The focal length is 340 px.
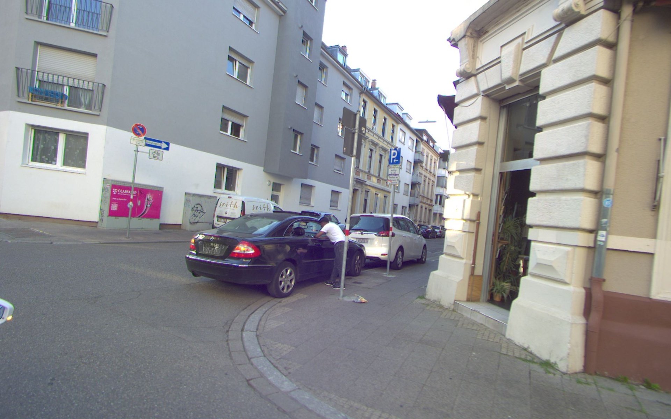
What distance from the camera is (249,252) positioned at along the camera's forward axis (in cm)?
543

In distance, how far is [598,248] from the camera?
388 centimetres

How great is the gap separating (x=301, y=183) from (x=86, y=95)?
12.4 metres

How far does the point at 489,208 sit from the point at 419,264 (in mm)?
7145

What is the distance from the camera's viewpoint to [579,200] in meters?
3.89

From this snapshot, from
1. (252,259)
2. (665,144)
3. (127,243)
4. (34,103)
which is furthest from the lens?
(34,103)

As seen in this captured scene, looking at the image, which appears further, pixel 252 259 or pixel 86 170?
pixel 86 170

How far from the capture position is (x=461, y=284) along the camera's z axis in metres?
5.62

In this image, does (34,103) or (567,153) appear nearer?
(567,153)

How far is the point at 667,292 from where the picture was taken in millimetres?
3629

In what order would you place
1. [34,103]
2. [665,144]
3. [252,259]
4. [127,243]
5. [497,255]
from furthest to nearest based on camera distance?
[34,103]
[127,243]
[497,255]
[252,259]
[665,144]

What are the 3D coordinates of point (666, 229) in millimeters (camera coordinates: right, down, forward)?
(3467, 110, 3627)

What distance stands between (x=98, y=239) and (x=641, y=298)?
1221 cm

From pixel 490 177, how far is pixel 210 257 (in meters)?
4.75

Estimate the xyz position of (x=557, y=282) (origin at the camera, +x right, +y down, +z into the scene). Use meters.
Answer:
(2.63, 0.73, 4.11)

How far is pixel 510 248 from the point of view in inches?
241

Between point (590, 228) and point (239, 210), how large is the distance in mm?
11482

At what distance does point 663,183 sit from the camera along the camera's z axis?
142 inches

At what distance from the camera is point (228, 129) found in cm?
1981

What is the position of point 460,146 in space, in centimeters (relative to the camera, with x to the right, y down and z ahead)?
(218, -123, 608)

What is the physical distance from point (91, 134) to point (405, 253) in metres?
11.2

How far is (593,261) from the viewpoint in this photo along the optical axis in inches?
155

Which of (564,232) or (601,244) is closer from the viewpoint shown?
(601,244)
